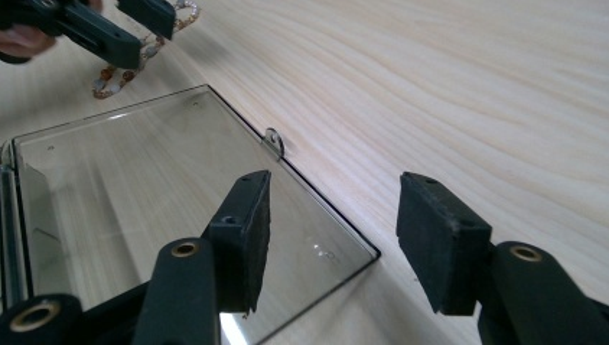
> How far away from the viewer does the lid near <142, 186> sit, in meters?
0.198 meters.
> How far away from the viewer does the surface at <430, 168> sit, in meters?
0.160 meters.
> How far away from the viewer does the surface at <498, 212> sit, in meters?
0.139 meters.
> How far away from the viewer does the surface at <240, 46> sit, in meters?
0.267 meters.
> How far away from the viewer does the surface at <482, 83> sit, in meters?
0.185 meters.
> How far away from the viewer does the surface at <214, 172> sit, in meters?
0.191 meters.
